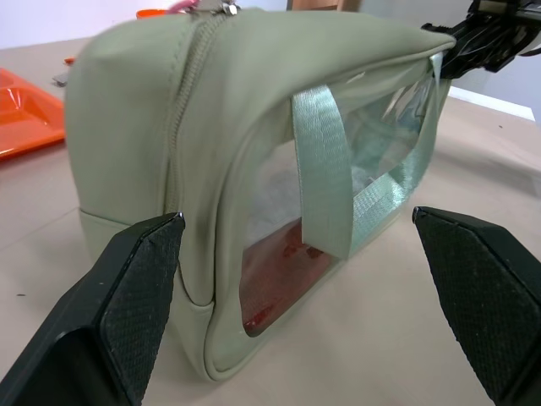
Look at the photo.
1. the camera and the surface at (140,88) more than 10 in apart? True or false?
False.
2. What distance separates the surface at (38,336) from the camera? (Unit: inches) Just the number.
2.1
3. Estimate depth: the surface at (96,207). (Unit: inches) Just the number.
5.6
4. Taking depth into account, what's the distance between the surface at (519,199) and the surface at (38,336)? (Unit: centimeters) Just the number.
44.2
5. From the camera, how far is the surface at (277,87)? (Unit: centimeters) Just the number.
11.2
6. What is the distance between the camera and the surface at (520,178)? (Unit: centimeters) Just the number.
40.8
